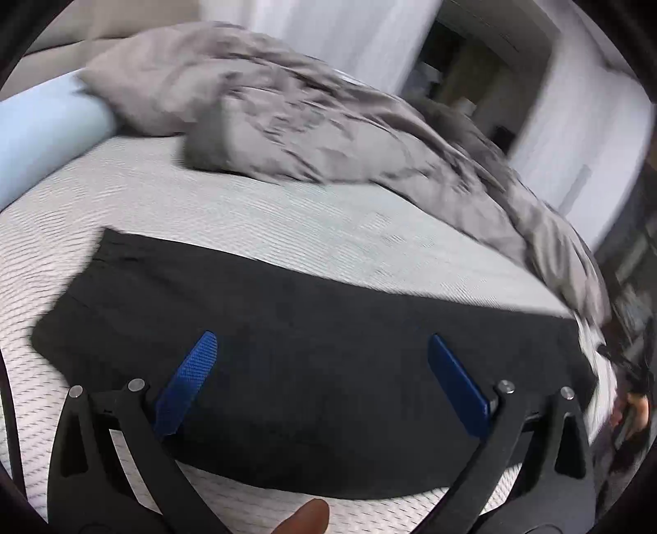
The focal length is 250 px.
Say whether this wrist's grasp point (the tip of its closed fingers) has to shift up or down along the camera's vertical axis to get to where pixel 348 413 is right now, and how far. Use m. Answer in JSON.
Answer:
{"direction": "down", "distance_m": 0.099}

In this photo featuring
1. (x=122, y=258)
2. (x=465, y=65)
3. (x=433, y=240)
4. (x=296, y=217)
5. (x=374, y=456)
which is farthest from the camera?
(x=465, y=65)

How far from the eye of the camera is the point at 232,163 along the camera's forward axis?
1.436 ft

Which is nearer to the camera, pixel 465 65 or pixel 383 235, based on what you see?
pixel 383 235

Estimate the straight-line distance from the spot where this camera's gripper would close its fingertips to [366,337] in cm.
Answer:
15.0

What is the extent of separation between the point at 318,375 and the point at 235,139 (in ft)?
1.432

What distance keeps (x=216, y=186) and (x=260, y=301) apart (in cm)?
25.0

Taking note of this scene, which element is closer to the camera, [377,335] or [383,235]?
[377,335]

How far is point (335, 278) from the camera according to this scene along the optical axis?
337mm

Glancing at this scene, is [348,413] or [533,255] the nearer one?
[348,413]

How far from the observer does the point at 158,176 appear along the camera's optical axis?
1.203ft

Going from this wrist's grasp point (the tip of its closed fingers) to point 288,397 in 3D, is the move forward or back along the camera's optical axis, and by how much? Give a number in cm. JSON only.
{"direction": "forward", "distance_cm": 6.4}

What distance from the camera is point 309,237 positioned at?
387 millimetres

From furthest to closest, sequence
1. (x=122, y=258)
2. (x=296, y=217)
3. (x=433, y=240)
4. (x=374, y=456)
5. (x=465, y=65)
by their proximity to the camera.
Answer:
1. (x=465, y=65)
2. (x=433, y=240)
3. (x=296, y=217)
4. (x=122, y=258)
5. (x=374, y=456)

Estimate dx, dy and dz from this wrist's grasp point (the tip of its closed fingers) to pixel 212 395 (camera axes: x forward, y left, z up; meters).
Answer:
(0.041, 0.086, -0.071)

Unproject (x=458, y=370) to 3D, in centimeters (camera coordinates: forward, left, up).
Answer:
(8.5, -5.5, -4.3)

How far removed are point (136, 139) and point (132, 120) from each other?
2.28 inches

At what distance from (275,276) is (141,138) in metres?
0.517

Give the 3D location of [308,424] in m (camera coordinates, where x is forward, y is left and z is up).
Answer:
(0.180, 0.010, -0.134)

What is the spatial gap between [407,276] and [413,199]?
339mm

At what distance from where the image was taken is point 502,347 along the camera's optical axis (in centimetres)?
32.1

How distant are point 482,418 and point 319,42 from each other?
6.153ft

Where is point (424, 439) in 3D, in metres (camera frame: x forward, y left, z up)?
(0.188, -0.100, -0.170)

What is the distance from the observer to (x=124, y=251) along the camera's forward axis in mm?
237

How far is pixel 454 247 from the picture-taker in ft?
1.799

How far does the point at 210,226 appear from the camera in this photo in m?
0.327

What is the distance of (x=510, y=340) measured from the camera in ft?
1.120
